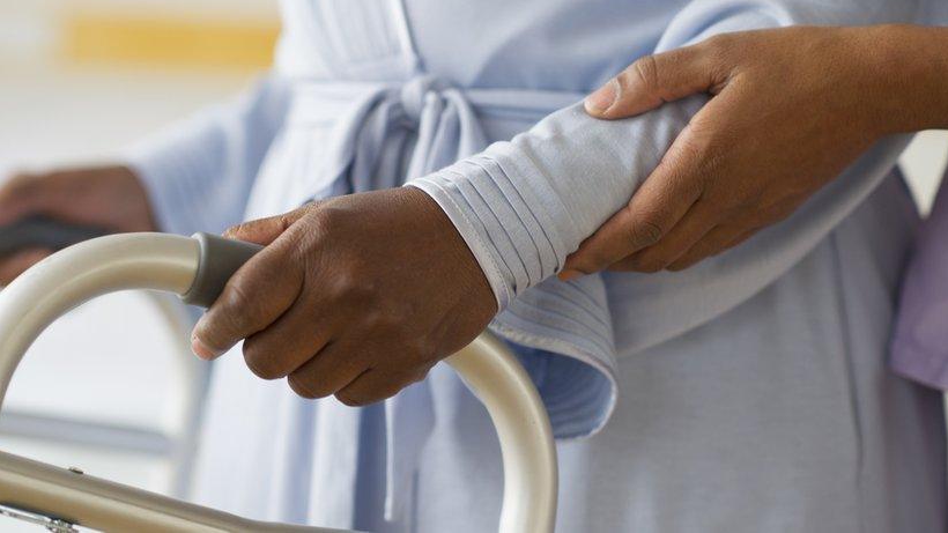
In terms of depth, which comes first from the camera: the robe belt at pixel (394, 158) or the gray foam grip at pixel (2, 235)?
robe belt
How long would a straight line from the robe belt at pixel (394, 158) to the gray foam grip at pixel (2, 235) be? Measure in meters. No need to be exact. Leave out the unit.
0.33
